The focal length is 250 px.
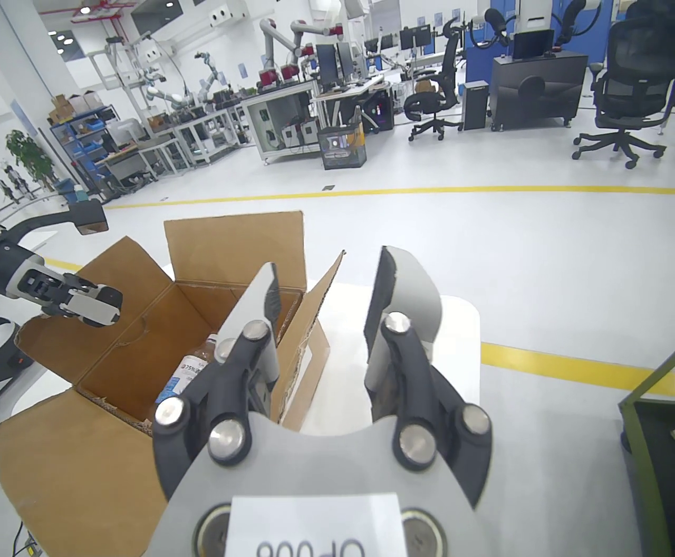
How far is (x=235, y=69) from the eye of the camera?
5.044 m

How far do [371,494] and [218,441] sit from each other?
35 millimetres

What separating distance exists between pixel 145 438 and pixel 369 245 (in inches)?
63.86

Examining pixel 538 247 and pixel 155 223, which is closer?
pixel 538 247

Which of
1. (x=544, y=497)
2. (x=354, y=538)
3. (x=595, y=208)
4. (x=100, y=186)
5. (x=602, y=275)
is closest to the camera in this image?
(x=354, y=538)

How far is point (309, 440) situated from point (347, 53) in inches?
160.03

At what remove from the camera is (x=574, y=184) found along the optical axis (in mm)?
1774

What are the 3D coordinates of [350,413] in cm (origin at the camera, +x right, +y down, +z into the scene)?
(3.3, 23.1, 39.4)

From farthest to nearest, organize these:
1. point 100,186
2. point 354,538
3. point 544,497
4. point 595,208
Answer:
point 100,186
point 595,208
point 544,497
point 354,538

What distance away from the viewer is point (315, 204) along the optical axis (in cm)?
245.7

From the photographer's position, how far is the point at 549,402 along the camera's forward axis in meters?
0.826

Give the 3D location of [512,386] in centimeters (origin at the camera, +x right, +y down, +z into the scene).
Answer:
(68.3, 44.7, 89.7)

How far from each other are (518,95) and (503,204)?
174.0 cm

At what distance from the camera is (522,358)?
0.965 metres

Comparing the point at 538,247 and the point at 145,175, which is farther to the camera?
the point at 145,175

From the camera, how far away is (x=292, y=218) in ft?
1.222

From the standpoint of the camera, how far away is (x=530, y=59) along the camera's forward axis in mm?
2414

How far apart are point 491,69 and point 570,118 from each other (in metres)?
1.231

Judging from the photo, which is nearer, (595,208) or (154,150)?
(595,208)

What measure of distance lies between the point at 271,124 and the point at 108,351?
3679 millimetres

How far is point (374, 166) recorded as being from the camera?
2862 mm

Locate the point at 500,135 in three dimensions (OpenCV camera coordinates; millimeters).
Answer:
(1962, -1504, 2773)

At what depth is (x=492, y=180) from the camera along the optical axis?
6.825 ft
